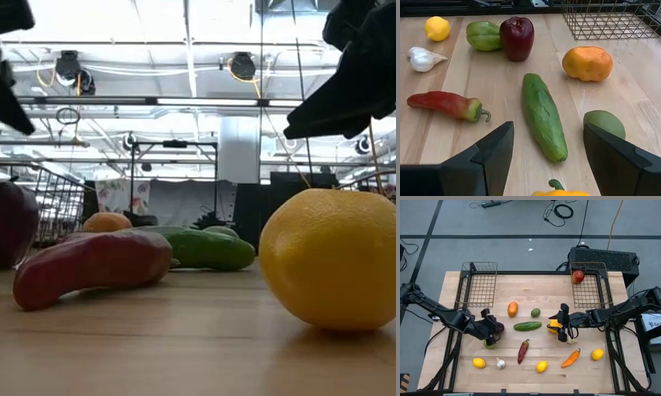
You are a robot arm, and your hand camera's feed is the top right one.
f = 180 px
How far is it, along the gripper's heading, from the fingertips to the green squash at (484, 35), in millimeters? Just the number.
293
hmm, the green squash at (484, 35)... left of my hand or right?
left
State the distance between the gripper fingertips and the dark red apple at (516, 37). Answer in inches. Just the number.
10
